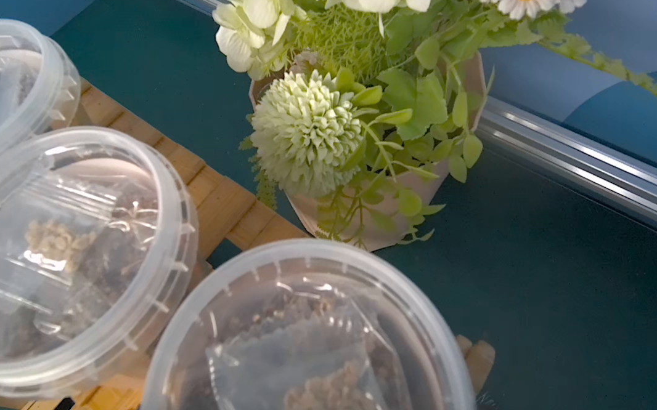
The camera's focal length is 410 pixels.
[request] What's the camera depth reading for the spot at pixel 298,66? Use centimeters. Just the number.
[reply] 24
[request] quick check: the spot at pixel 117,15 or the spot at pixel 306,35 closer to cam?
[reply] spot at pixel 306,35
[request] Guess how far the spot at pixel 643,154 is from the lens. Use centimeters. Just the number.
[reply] 44
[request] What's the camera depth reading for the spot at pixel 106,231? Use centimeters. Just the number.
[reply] 11
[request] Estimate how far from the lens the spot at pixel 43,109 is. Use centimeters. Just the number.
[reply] 13
